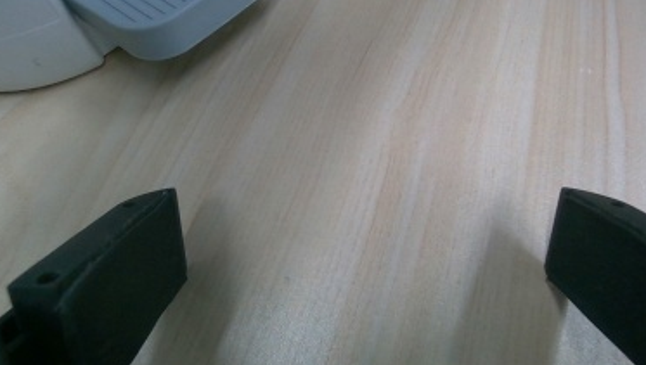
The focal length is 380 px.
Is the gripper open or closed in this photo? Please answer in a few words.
The gripper is open
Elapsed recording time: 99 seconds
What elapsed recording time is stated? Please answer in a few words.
99 seconds
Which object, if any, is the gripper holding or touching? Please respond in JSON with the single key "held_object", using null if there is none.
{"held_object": null}
What's the distance to pixel 369,303 from the camera position, in centimeters? Round it.
9
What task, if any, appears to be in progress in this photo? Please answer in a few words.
No clear task is evident
Say whether the grey pedal at 163,6 is located less than 6.6 centimetres from the camera that shot this.
no
